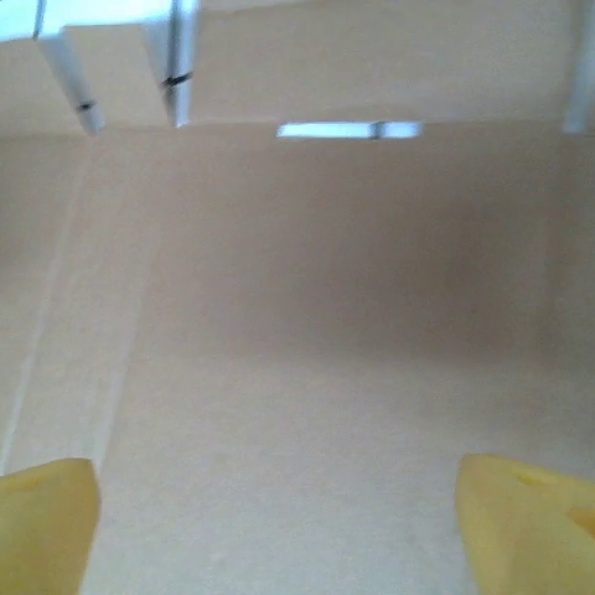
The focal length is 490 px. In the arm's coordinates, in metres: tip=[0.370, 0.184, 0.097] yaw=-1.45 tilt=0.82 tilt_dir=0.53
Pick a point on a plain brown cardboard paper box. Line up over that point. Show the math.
Plain brown cardboard paper box: at (275, 331)
Spot straight below the gripper: (372, 461)
Offset right in the picture ≈ -0.034 m
Offset up in the picture ≈ 0.048 m
Picture right, in the arm's axes = (cos(yaw), sin(yaw)) = (cos(-1.45), sin(-1.45)) = (0.121, -0.993)
Picture up, in the arm's axes = (-sin(yaw), cos(yaw)) = (0.993, 0.121)
Move = offset right × picture right + offset up × picture up = -0.034 × (0.121, -0.993) + 0.048 × (0.993, 0.121) = (0.044, 0.040) m
New position = tip + move = (0.370, 0.184) + (0.044, 0.040) = (0.414, 0.224) m
Length of the move = √(0.044² + 0.040²) = 0.059 m
Lined up before moving (within 0.02 m)? 0.059 ≥ 0.02, so no
